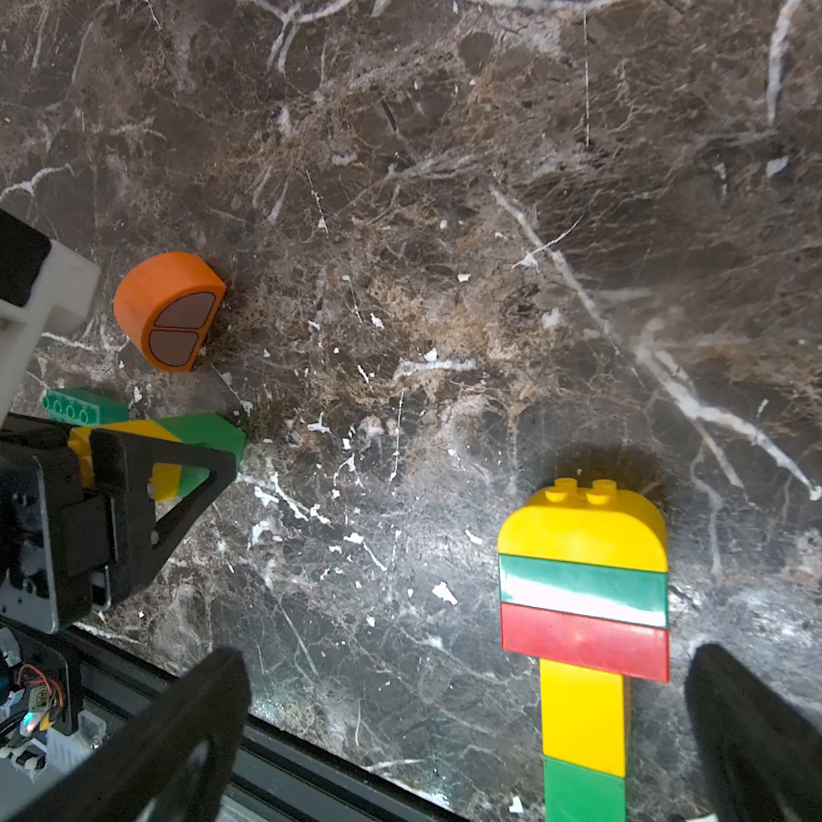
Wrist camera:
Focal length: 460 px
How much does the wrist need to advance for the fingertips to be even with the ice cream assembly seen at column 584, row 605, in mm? 63 millimeters
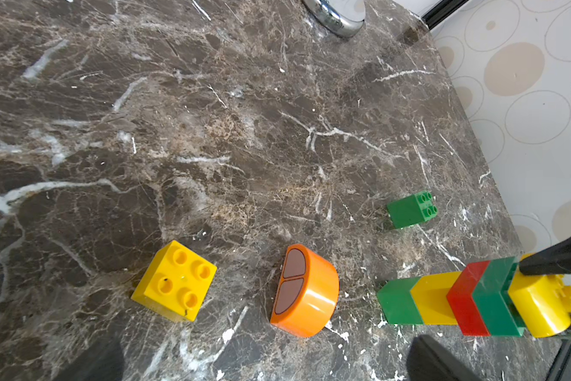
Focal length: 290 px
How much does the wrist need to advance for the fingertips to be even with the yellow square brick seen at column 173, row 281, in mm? 57 millimeters
